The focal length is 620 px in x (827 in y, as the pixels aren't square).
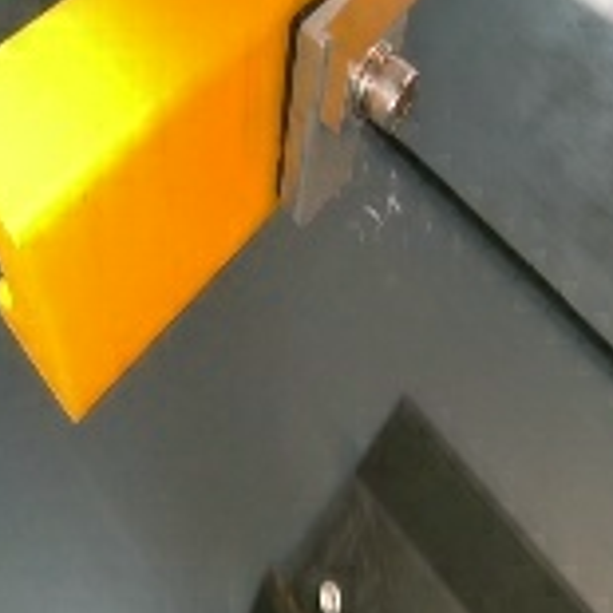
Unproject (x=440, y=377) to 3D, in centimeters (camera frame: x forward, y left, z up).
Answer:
(36.3, -7.4, -2.9)

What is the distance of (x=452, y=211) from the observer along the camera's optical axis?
16.08 inches

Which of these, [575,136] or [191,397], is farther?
[575,136]

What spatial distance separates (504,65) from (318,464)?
0.696 feet

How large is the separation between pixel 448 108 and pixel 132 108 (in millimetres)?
328

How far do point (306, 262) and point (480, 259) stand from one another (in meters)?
0.108

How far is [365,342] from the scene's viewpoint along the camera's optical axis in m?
0.364

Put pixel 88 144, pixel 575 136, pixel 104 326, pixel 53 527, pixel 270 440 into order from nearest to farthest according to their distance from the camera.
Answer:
pixel 88 144, pixel 104 326, pixel 53 527, pixel 270 440, pixel 575 136

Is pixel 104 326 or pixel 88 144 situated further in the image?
pixel 104 326

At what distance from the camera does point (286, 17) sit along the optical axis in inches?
4.53

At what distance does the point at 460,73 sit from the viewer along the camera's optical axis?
0.395 m

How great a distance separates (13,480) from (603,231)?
338mm

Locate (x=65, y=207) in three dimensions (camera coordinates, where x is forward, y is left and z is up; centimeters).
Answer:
(9.4, 3.8, 1.2)

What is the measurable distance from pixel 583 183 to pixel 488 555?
0.173m

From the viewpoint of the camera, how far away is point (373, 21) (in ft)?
0.409

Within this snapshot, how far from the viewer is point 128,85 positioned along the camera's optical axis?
102mm

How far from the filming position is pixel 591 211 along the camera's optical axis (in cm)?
37.5

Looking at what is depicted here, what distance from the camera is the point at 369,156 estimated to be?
0.416 m

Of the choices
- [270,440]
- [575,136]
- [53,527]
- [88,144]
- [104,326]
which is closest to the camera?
[88,144]

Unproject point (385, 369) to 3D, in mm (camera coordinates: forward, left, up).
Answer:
(360, -43, -26)

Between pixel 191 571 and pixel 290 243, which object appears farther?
pixel 290 243

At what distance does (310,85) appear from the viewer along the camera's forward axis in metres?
0.121

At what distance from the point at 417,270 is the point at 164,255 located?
11.07 inches
